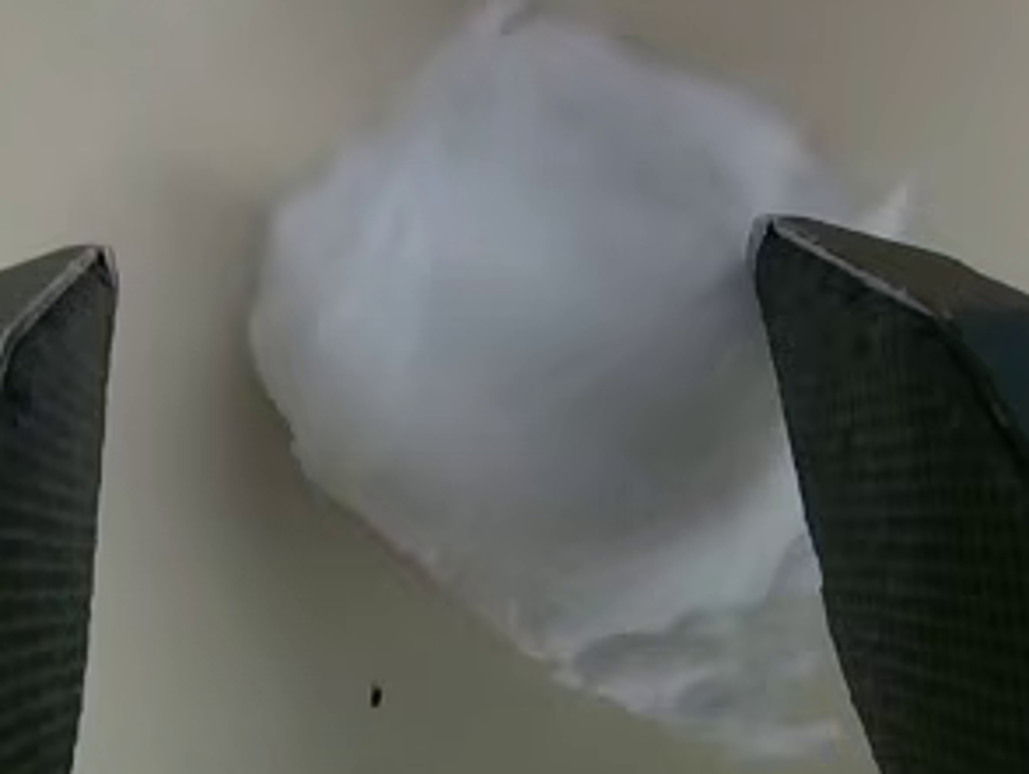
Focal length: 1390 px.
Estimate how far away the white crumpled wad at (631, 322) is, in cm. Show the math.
Actual size ≈ 4.6 cm
Endpoints: (495, 629), (734, 92)
Size in pixels = sqrt((734 - 495)^2 + (629 - 92)^2) = 588 px
Depth = focal length * actual size / size in pixels = 1390 * 4.6 / 588 = 10.9 cm
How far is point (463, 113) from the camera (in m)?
0.110
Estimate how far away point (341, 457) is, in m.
0.101
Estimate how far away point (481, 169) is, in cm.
10.6
